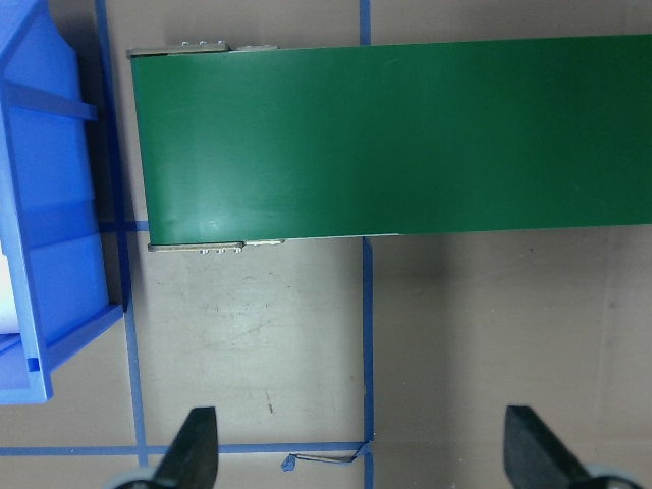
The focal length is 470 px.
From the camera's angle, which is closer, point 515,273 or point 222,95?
point 222,95

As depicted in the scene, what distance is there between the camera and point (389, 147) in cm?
38.0

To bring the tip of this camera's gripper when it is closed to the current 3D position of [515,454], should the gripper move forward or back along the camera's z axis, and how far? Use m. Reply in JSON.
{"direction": "back", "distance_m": 0.024}

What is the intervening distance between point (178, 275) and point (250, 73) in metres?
0.209

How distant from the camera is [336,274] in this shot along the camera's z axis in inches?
18.39

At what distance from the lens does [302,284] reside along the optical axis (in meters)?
0.469

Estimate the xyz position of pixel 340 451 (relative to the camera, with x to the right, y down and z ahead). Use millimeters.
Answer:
(13, 216, 498)

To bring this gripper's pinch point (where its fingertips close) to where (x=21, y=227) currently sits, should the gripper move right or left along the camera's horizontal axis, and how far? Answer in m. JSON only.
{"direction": "left", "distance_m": 0.224}

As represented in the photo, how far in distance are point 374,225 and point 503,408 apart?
25.6cm

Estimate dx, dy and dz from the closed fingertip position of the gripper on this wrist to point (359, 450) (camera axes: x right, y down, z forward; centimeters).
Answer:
(2.0, 15.8, 33.7)

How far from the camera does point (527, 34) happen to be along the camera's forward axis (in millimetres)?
431

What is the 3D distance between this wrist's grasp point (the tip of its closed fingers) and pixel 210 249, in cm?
26.5

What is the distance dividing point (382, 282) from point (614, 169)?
0.726 feet

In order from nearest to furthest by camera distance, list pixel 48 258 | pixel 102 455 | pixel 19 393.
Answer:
pixel 19 393 → pixel 48 258 → pixel 102 455

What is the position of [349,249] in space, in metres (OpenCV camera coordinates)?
(0.021, 0.003, 0.463)

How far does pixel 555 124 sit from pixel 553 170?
0.119ft

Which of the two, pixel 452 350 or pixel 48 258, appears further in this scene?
pixel 452 350

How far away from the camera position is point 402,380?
485mm

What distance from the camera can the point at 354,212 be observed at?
38.8 cm

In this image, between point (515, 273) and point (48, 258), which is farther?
point (515, 273)

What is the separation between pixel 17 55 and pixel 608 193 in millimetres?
459

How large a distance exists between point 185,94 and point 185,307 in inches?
8.21

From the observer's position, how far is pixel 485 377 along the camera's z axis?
0.485 meters

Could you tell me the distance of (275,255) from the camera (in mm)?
464

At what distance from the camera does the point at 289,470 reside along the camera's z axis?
501 mm

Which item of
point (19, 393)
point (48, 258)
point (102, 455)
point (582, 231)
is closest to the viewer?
point (19, 393)

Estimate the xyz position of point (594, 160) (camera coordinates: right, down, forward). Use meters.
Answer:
(0.215, -0.069, 0.381)
